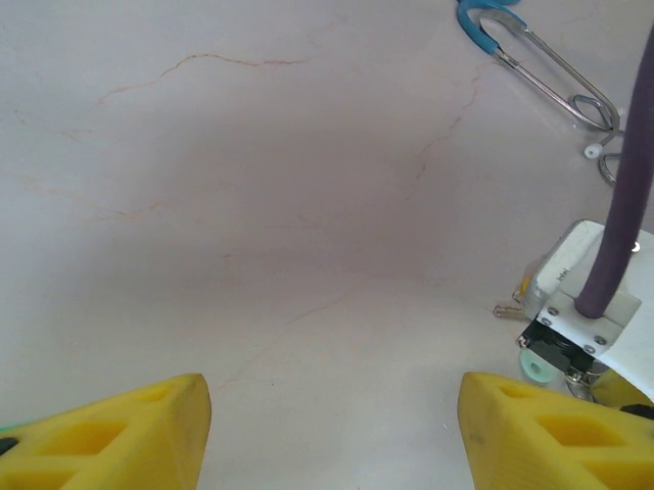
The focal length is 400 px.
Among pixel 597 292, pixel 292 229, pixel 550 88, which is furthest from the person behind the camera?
pixel 550 88

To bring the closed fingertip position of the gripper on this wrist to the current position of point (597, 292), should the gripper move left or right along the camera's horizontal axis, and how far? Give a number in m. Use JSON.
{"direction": "right", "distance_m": 0.085}

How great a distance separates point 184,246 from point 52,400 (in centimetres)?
7.8

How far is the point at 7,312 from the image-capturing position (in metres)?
0.154

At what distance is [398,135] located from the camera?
0.882 ft

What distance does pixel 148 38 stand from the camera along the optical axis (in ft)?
0.758

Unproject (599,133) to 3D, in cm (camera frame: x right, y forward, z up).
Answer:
(24.6, 36.0, 10.1)

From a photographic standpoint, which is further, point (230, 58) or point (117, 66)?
point (230, 58)

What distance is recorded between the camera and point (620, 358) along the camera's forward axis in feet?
0.412

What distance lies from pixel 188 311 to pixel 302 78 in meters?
0.168

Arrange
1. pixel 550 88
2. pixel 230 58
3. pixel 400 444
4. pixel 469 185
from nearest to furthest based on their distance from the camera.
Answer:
pixel 400 444 < pixel 230 58 < pixel 469 185 < pixel 550 88

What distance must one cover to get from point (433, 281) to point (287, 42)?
0.606ft

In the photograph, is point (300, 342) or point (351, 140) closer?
point (300, 342)

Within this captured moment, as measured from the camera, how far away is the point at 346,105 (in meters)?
0.264

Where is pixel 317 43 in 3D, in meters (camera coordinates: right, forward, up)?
(-0.007, 0.280, 0.141)

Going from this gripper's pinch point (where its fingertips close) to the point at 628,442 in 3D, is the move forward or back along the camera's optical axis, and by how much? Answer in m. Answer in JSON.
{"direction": "back", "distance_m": 0.032}

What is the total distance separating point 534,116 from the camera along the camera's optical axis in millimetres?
336

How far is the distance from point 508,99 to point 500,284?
0.574ft

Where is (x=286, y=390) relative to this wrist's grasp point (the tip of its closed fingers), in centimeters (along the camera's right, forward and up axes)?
(-2.0, 8.4, -3.0)

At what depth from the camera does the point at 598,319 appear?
13.2 cm

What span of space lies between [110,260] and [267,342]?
77 mm

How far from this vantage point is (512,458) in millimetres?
68

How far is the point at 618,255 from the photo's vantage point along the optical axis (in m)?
0.122

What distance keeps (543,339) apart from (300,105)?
0.186 meters

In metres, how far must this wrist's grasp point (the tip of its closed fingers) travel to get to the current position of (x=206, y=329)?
0.100

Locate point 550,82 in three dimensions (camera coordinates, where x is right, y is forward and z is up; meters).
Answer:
(0.206, 0.368, 0.150)

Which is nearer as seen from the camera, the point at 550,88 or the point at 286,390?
the point at 286,390
